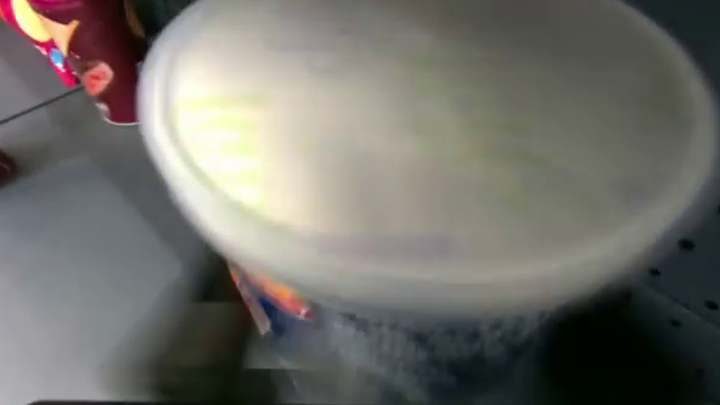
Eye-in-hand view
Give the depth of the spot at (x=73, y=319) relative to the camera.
~0.239 metres
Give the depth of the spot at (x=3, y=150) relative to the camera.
~0.332 metres
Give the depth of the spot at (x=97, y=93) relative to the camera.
~0.322 metres
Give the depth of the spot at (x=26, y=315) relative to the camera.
~0.240 metres
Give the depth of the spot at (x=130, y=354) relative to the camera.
~0.228 metres
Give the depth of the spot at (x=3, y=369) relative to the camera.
~0.219 metres
